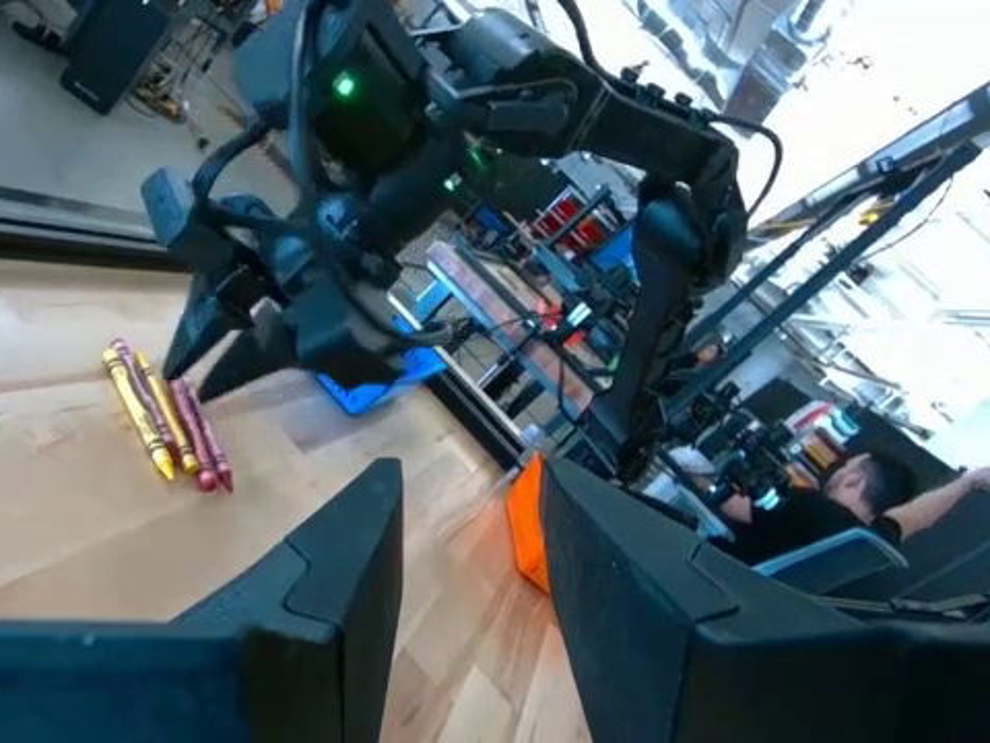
Prompt: Which side should I shove the pink-red crayon at (182, 395) from, right or left, so it slides out of the frame across the closer side edge?
Response: Right

Prompt: Stitching this image onto the left end of a panorama, would the pink-red crayon at (182, 395) sit nearer the stitch line than the far edge?
Response: No

